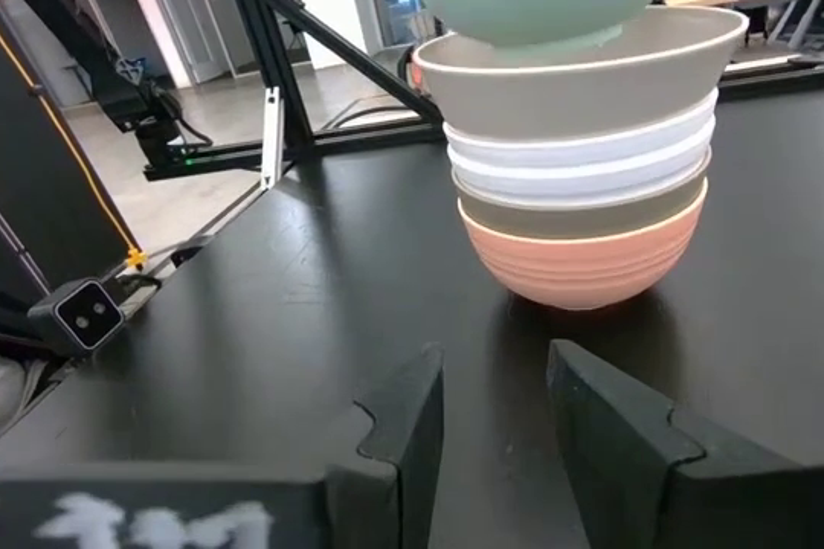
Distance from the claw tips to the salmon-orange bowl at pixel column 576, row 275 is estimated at 167 mm.
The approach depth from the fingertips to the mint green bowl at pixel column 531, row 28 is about 158 mm.
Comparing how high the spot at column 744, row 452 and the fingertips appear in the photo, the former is lower.
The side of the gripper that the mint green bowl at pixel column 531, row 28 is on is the right.
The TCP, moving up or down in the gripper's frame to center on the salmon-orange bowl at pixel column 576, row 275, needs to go 36 mm down.
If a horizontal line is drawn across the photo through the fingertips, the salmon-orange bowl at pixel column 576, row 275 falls above it.
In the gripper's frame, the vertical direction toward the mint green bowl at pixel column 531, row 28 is up.
